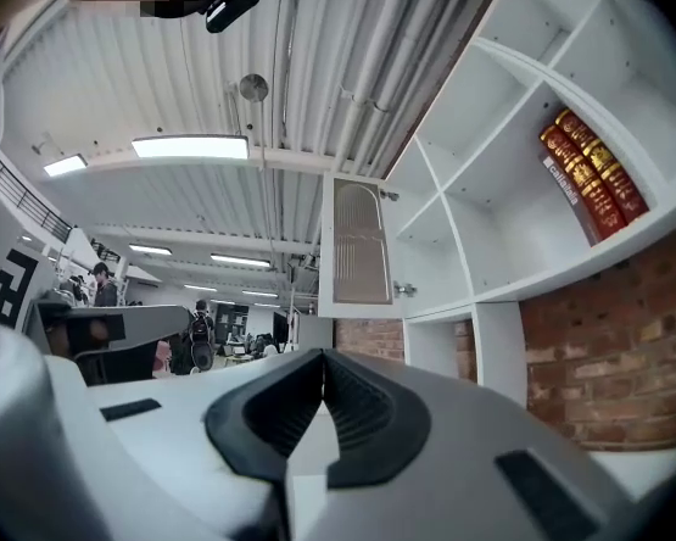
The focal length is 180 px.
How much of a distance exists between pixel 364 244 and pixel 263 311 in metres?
5.38

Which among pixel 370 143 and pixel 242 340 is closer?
pixel 370 143

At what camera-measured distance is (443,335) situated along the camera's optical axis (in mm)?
622

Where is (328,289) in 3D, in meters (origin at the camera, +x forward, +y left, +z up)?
(0.588, 0.031, -0.061)

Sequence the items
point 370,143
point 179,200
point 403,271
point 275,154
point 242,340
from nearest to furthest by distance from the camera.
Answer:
1. point 403,271
2. point 370,143
3. point 275,154
4. point 179,200
5. point 242,340

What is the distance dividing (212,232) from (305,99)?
2.88 meters

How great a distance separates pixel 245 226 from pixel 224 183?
986 millimetres

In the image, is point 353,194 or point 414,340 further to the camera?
point 353,194

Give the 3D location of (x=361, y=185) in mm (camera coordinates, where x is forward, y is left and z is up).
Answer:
(785, -109, 382)

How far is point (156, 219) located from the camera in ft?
8.00

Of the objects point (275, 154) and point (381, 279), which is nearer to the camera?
point (381, 279)

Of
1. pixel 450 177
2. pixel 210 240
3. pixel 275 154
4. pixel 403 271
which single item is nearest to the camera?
pixel 450 177

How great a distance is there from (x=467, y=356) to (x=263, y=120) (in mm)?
2064

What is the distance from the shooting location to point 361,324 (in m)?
1.77

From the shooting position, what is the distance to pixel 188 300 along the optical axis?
4.57 m

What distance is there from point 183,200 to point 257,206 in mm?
1204

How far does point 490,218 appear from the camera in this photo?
0.50m

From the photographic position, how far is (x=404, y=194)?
2.741ft

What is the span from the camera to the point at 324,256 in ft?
2.05

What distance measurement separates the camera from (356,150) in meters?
1.59

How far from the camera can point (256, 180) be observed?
6.427ft

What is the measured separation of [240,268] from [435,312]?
177.15 inches

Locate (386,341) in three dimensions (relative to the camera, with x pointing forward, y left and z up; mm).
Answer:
(1277, -353, -512)
